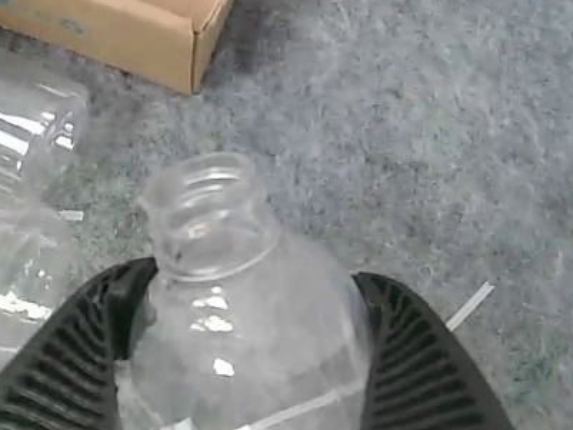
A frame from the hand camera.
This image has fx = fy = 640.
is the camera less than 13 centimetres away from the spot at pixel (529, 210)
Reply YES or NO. NO.
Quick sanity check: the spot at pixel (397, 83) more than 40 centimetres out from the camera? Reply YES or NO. NO.
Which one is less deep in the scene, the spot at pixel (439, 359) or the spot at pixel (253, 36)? The spot at pixel (439, 359).
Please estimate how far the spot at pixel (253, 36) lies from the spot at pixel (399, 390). 15.6 centimetres.
